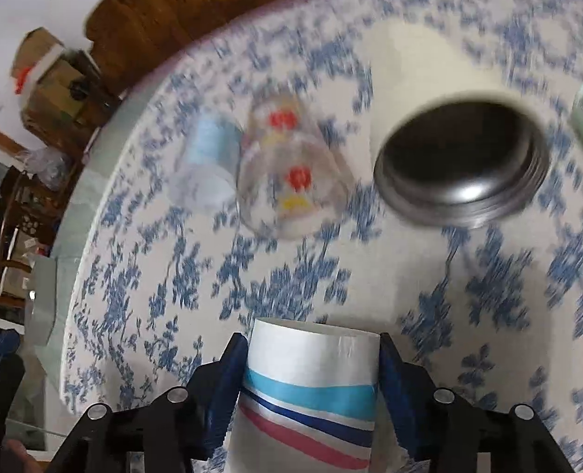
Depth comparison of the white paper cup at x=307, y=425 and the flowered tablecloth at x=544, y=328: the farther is the flowered tablecloth.
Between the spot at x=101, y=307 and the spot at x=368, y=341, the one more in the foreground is the spot at x=368, y=341.
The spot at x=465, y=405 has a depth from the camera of 60 mm.
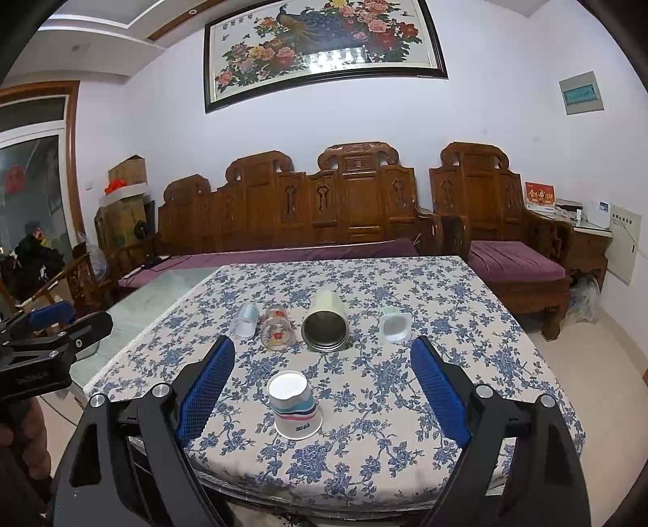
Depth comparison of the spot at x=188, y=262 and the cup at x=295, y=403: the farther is the spot at x=188, y=262.
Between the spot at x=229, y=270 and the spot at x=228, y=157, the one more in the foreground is the spot at x=229, y=270.
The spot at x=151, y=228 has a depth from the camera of 1933 mm.
